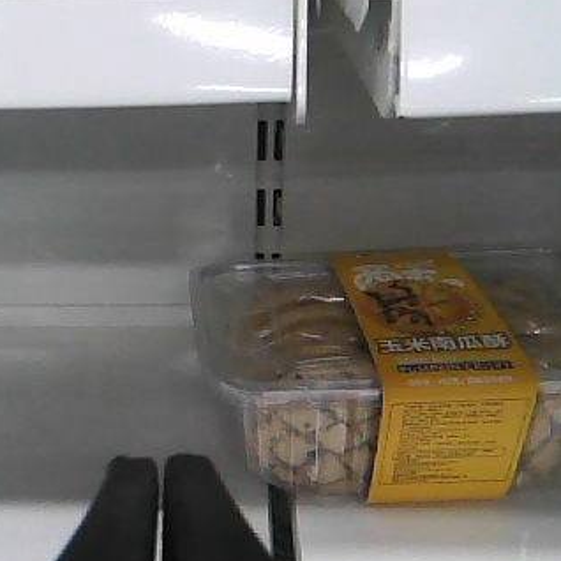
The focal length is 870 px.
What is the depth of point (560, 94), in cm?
18.7
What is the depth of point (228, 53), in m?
0.214
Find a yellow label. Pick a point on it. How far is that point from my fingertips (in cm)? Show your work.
Where the fingertips would meet: pixel (155, 517), depth ≈ 12.0 cm
Yellow label: pixel (454, 369), depth ≈ 40.8 cm
Forward = object depth - fingertip depth = 40.8 - 12.0 = 28.8 cm
Right of the fingertips ≈ 14.0 cm
Down from the fingertips ≈ 0.2 cm
Distance = √(forward² + right² + down²) = √(28.8² + 14.0² + 0.2²) = 32.0 cm
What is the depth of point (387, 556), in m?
0.426
